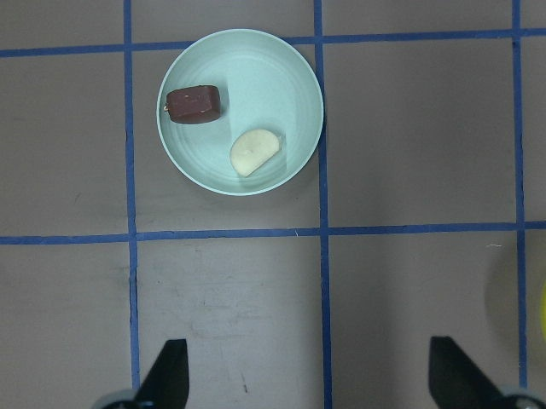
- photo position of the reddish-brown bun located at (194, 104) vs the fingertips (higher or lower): Higher.
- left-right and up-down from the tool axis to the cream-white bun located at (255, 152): Left by 3.7 cm / up by 8.8 cm.
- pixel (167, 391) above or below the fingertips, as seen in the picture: Below.
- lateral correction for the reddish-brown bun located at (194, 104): Left by 10.7 cm.
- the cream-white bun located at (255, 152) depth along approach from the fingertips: 34.4 cm.
